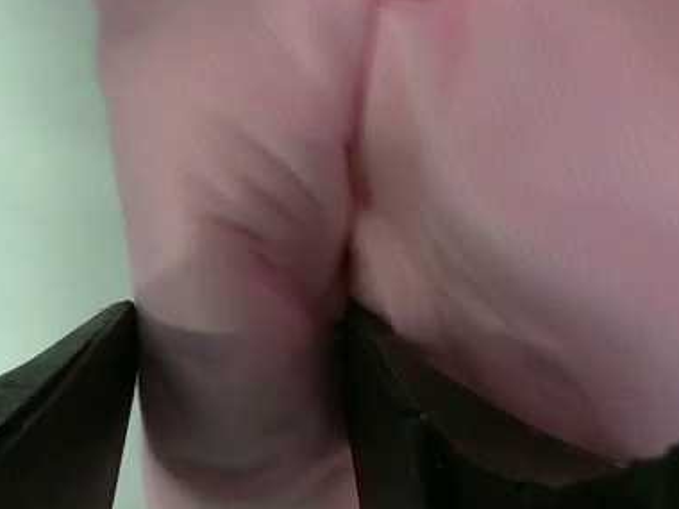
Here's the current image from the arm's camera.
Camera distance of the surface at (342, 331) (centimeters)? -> 14.1
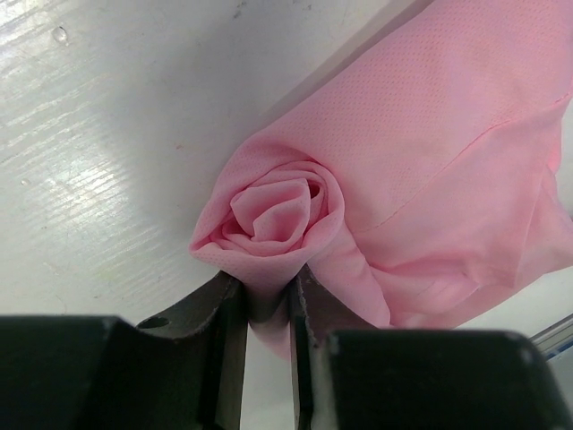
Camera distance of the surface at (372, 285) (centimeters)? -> 17.6
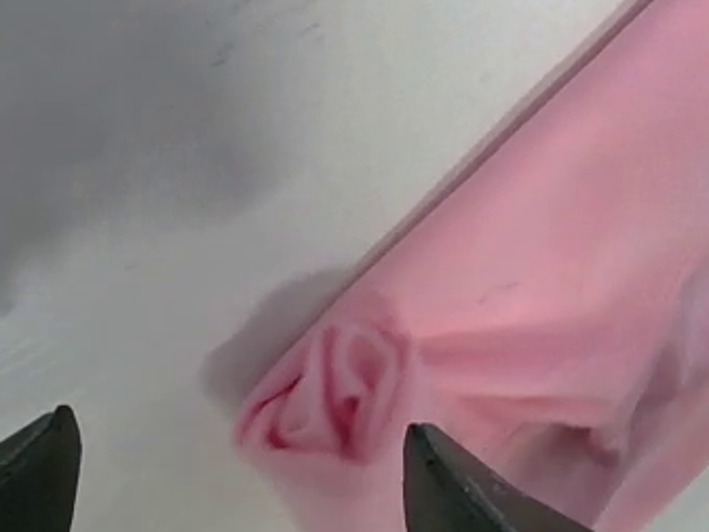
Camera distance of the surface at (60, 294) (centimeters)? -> 16.7
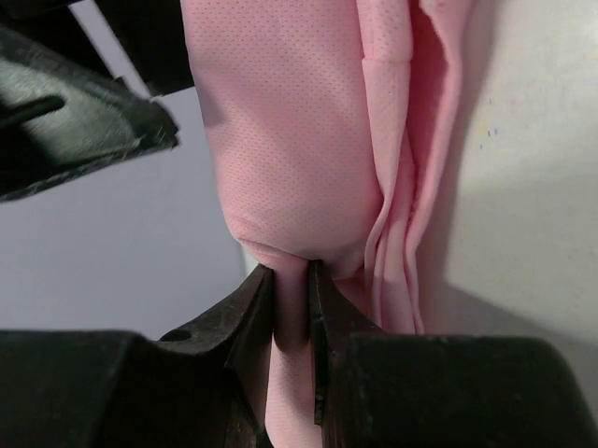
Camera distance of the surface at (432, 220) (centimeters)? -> 11.3
